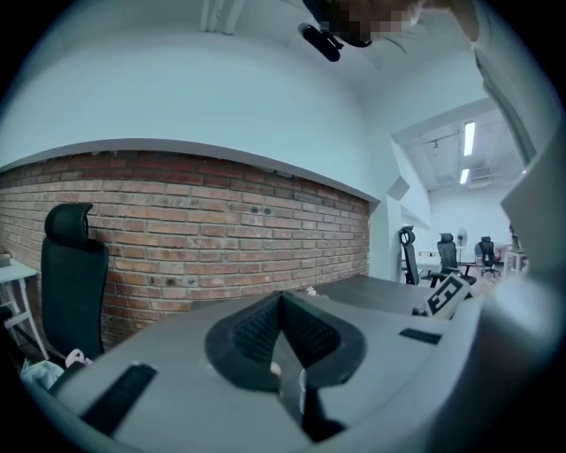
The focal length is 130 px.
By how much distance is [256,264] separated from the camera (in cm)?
64.3

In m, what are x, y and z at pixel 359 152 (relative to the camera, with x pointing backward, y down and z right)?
(-0.963, -0.628, 0.659)

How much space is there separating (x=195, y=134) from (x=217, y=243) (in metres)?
0.479

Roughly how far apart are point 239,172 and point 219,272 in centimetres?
49.6

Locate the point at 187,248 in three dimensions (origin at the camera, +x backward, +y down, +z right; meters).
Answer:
(-0.505, 0.097, -0.414)

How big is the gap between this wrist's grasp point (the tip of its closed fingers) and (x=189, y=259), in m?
0.579

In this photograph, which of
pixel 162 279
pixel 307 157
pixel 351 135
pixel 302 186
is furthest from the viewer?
pixel 351 135

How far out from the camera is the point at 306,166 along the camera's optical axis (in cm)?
66.9

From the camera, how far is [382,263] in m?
1.033

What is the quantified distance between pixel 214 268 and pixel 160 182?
0.465 metres

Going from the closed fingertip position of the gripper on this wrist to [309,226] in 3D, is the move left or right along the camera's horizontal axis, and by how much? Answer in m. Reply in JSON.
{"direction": "right", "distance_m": 0.157}

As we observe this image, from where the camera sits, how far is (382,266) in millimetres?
1029

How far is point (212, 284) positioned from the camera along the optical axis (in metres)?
0.540

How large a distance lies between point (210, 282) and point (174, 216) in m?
0.337

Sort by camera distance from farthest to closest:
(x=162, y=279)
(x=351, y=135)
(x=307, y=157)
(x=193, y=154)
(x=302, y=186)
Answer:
(x=351, y=135)
(x=302, y=186)
(x=307, y=157)
(x=193, y=154)
(x=162, y=279)

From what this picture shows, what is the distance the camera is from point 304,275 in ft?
2.533

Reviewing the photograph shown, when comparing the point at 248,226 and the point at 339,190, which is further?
the point at 339,190

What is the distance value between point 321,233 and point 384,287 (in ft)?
1.767

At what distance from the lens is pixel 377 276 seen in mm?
1050

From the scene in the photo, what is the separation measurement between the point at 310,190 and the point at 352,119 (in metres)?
0.964

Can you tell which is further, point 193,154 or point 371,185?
point 371,185

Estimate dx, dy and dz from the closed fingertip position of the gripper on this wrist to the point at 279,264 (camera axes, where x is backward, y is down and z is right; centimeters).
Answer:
(-59.2, 15.7, -2.1)

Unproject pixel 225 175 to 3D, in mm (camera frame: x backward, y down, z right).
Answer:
(-600, -247, -279)

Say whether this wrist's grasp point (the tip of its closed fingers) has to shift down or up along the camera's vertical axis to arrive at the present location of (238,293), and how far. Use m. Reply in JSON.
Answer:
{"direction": "down", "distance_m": 0.273}

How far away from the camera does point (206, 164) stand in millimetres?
559

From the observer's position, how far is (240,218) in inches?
24.59
